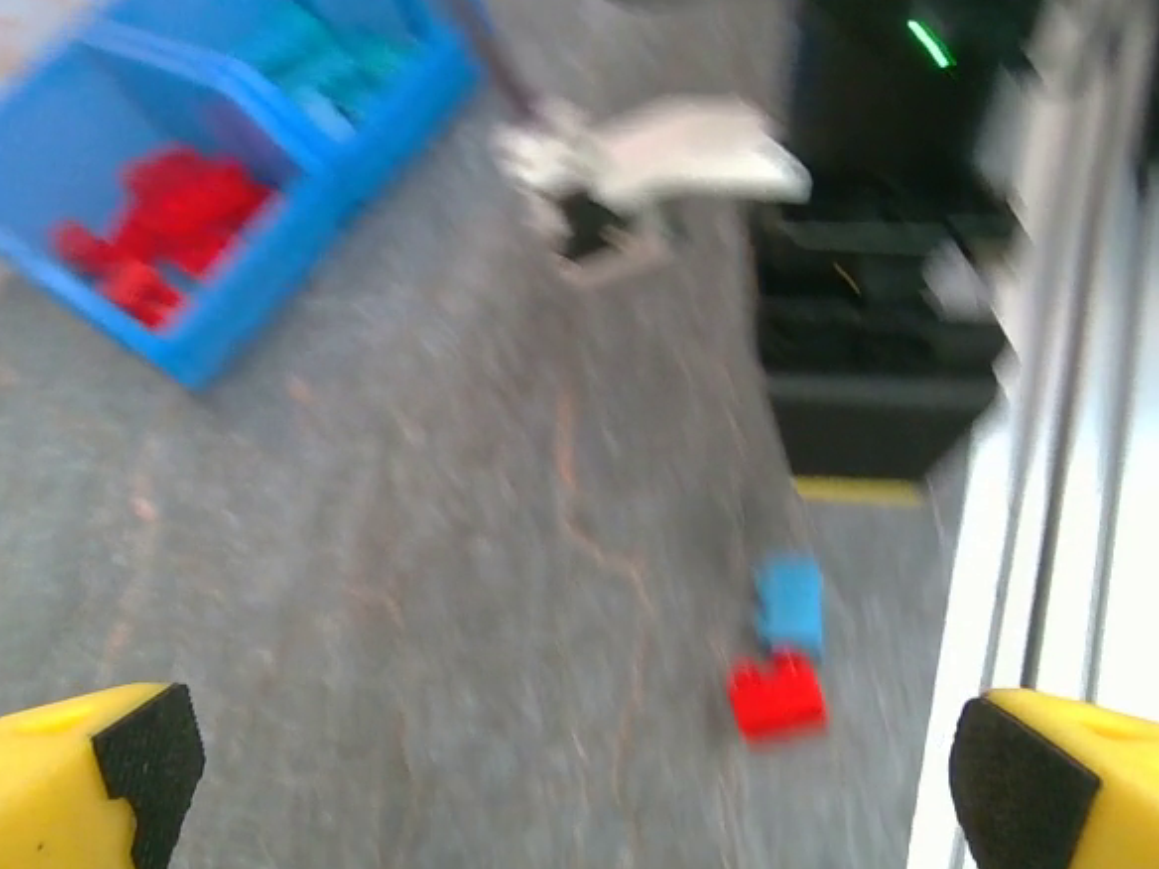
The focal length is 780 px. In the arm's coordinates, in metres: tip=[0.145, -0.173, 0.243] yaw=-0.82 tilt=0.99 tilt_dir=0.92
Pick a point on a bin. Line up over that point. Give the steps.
Bin: at (197, 342)
Spot straight below the gripper: (740, 824)
Offset right in the image ≈ -0.272 m
Offset up in the image ≈ 0.246 m
Image right, in the arm's axes = (cos(yaw), sin(yaw)) = (cos(-0.82), sin(-0.82)) = (0.682, -0.731)
Image up, in the arm's axes = (-sin(yaw), cos(yaw)) = (0.731, 0.682)
Move = offset right × image right + offset up × image up = -0.272 × (0.682, -0.731) + 0.246 × (0.731, 0.682) = (-0.006, 0.367) m
New position = tip + move = (0.145, -0.173) + (-0.006, 0.367) = (0.139, 0.194) m
Distance to move = √((-0.006)² + 0.367²) = 0.367 m
Lined up before the move (within 0.02 m)? 0.367 ≥ 0.02, so no
